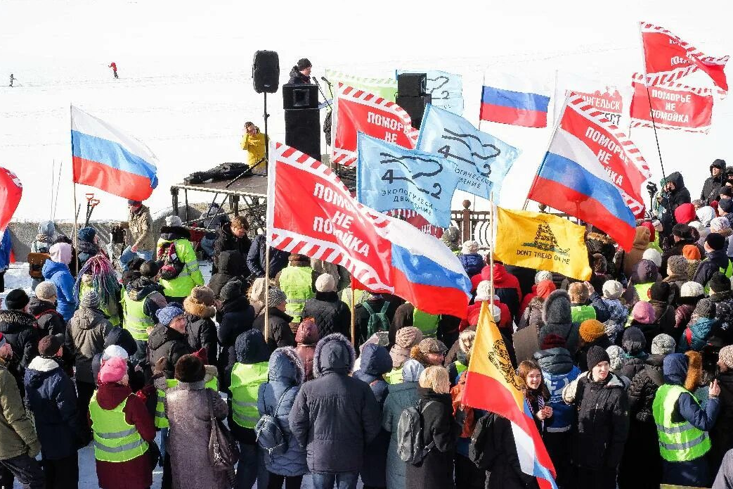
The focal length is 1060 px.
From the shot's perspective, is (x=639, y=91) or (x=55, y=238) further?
(x=639, y=91)

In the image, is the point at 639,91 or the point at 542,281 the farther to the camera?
the point at 639,91

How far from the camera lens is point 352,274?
6.18m

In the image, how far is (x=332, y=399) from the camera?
5331 millimetres

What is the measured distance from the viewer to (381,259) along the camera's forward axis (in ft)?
20.2

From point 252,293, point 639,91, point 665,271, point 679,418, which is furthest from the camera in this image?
point 639,91

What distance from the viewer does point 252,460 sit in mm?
5970

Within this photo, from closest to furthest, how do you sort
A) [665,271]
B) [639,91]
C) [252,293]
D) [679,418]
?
[679,418] → [252,293] → [665,271] → [639,91]

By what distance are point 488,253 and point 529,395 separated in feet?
9.68

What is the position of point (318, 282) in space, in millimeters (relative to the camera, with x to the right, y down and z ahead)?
(-321, 255, 7167)

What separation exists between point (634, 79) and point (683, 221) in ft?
8.38

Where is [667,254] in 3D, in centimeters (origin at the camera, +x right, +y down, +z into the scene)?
(252, 8, 884)

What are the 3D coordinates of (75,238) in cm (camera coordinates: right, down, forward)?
(-212, -4, 779)

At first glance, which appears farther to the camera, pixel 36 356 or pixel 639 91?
pixel 639 91

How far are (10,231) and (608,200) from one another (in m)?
7.86

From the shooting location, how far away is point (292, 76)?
12381mm

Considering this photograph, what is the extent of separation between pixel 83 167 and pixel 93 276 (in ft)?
4.51

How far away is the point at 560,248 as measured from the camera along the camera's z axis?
682 centimetres

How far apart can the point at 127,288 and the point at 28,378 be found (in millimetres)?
1658

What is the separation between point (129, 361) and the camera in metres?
6.14

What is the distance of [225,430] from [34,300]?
2064 mm

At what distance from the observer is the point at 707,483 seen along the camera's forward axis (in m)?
5.74

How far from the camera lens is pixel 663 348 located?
5.86 metres
